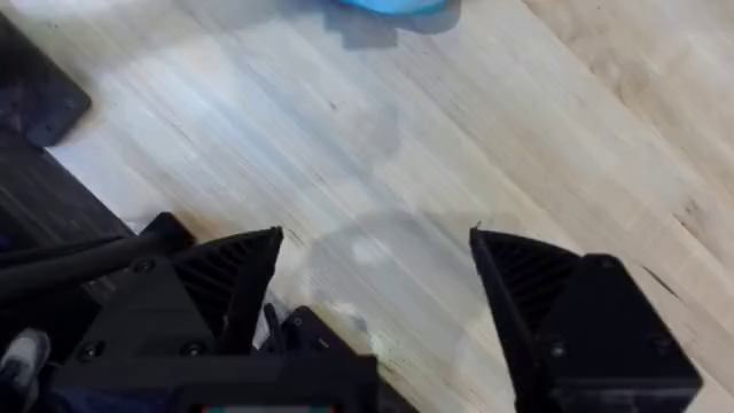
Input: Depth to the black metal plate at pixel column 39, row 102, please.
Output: About 42.2 centimetres.
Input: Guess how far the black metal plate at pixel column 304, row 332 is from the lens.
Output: About 43.1 centimetres.
